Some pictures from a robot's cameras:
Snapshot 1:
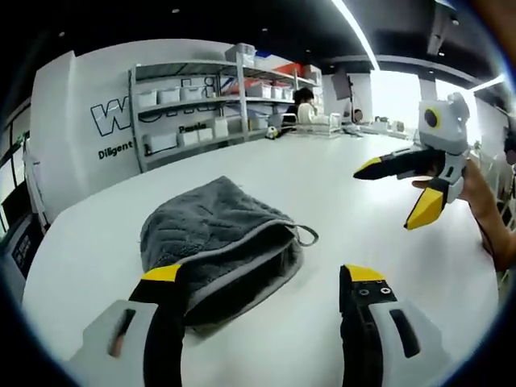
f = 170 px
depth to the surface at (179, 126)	224.7 centimetres.
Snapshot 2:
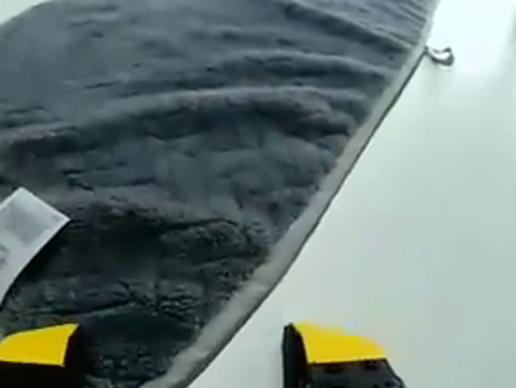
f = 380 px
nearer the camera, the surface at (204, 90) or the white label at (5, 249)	The white label at (5, 249).
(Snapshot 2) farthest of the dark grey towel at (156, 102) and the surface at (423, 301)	The dark grey towel at (156, 102).
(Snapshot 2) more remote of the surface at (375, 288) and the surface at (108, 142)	The surface at (108, 142).
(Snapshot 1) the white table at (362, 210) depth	26.8 centimetres.
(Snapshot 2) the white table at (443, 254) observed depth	16.1 centimetres.
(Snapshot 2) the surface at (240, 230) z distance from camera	15.1 centimetres.
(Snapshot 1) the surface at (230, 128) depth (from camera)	257.9 centimetres.
